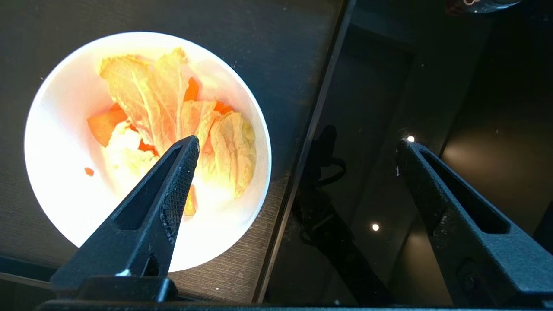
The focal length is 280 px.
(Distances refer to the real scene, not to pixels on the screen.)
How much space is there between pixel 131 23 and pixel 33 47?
0.198 feet

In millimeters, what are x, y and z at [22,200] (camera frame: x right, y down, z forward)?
(-176, 30, 189)

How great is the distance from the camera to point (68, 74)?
0.133 metres

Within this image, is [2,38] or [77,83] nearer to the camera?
[77,83]

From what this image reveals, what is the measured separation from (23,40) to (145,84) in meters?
0.093

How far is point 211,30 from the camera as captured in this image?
174 mm

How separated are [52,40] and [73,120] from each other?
6.5 cm

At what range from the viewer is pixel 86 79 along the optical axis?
140mm

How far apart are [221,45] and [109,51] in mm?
66

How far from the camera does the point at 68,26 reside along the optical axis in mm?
170

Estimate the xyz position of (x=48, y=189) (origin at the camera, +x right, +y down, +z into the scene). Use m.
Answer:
(-0.116, 0.016, 0.138)

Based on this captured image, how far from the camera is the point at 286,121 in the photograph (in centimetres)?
18.7

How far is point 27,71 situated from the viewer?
6.74 inches

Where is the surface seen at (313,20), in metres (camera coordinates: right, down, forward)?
(0.022, -0.085, 0.172)

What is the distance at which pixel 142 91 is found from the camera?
0.477 feet

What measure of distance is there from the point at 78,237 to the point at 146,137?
0.061 metres

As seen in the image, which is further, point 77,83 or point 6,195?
point 6,195

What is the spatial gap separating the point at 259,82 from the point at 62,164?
0.396 ft

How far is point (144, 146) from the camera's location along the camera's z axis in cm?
16.2

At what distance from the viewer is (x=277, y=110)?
0.185m
